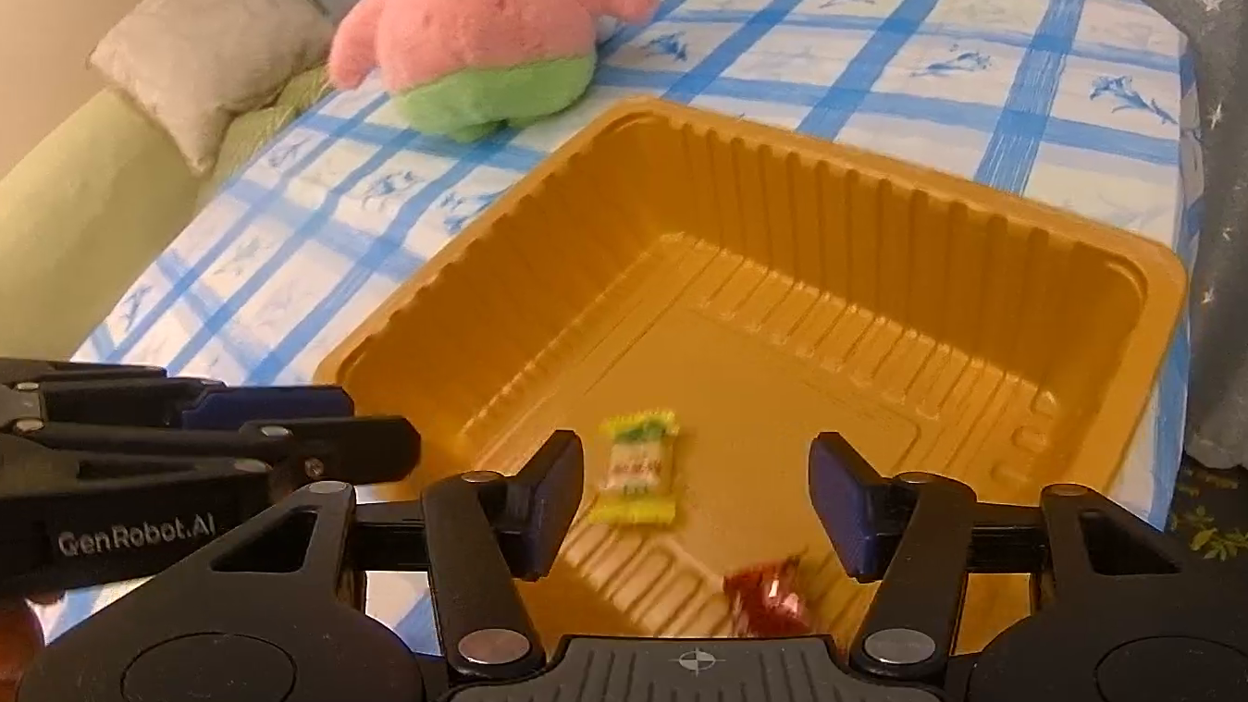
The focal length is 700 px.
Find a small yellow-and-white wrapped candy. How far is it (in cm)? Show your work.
Location: (638, 467)
Opposite edges: (605, 468), (672, 470)
Apparent span = sqrt((672 - 605)**2 + (470 - 468)**2) = 67 px
Real span ~ 2.6 cm
Depth = focal length * real span / apparent span = 700 * 2.6 / 67 = 27.2 cm
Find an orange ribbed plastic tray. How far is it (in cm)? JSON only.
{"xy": [883, 234], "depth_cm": 26.1}
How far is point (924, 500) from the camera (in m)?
0.088
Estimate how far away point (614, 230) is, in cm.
34.7
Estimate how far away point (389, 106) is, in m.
0.626
